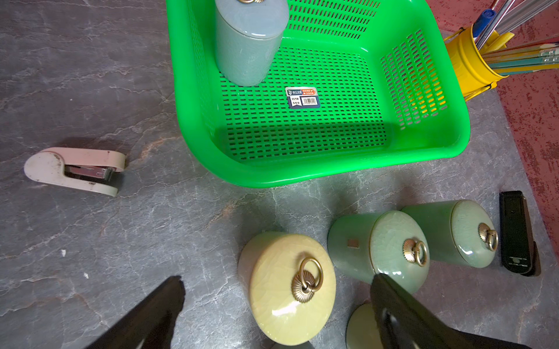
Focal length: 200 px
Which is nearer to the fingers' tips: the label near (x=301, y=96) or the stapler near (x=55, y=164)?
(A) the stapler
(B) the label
(A) the stapler

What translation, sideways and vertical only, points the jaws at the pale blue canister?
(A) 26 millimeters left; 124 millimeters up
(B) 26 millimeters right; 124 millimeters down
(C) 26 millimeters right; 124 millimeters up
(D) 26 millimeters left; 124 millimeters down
(A) 26 millimeters left; 124 millimeters up

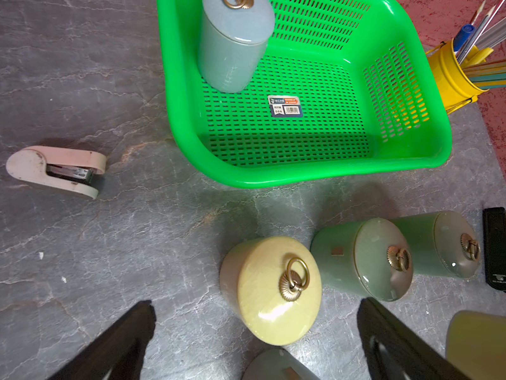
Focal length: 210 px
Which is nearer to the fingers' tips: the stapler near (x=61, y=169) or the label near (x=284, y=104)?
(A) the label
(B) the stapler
(B) the stapler

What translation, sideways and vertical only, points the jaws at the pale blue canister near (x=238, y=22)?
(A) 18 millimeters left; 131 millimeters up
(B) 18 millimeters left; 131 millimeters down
(A) 18 millimeters left; 131 millimeters up

